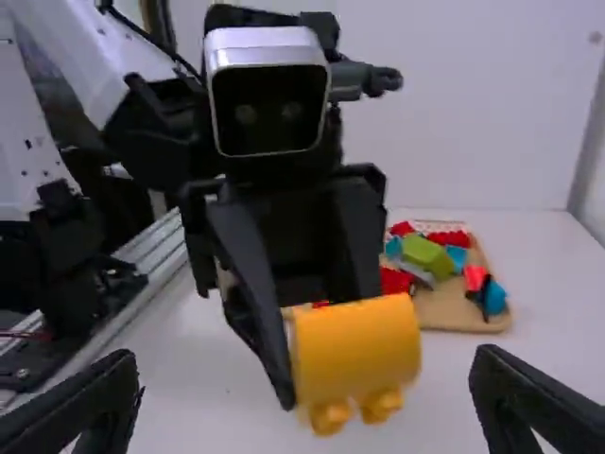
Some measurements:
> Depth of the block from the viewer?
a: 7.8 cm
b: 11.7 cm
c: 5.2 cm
b
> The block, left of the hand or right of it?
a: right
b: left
a
